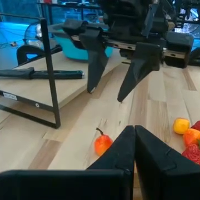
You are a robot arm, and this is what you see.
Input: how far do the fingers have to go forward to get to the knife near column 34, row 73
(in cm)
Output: Close to 28.6 centimetres.
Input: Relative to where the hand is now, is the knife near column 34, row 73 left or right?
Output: Looks like left.
